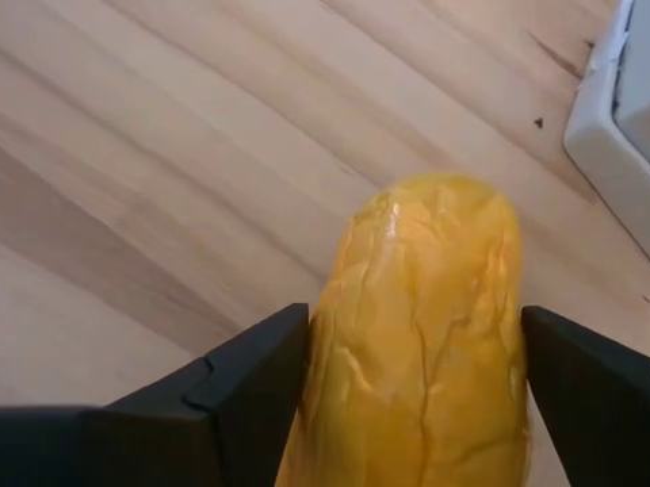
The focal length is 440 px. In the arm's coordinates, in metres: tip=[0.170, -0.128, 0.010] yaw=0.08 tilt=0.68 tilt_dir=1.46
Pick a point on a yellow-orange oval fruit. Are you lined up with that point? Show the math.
Yellow-orange oval fruit: at (419, 311)
Spot straight below the gripper: (422, 320)
Error right in the picture ≈ -0.004 m
Error up in the picture ≈ -0.001 m
Picture right, in the arm's axes = (cos(yaw), sin(yaw)) = (cos(0.08), sin(0.08)) = (0.997, 0.080)
Picture up, in the arm's axes = (-sin(yaw), cos(yaw)) = (-0.080, 0.997)
Move = error right * picture right + error up * picture up = -0.004 * (0.997, 0.080) + (-0.001) * (-0.080, 0.997) = (-0.004, -0.001) m
New position = tip + move = (0.170, -0.128) + (-0.004, -0.001) = (0.166, -0.129) m
Length of the move = sqrt((-0.004)^2 + (-0.001)^2) = 0.004 m
Lined up (within 0.02 m)? 0.004 < 0.02, so yes
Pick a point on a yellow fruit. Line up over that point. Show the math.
Yellow fruit: at (344, 337)
Spot straight below the gripper: (422, 320)
Error right in the picture ≈ -0.020 m
Error up in the picture ≈ -0.006 m
Picture right, in the arm's axes = (cos(yaw), sin(yaw)) = (cos(0.08), sin(0.08)) = (0.997, 0.080)
Picture up, in the arm's axes = (-sin(yaw), cos(yaw)) = (-0.080, 0.997)
Move = error right * picture right + error up * picture up = -0.020 * (0.997, 0.080) + (-0.006) * (-0.080, 0.997) = (-0.019, -0.008) m
New position = tip + move = (0.170, -0.128) + (-0.019, -0.008) = (0.151, -0.136) m
Length of the move = sqrt((-0.019)^2 + (-0.008)^2) = 0.021 m
Lined up before moving (within 0.02 m)? 0.021 >= 0.02, so no
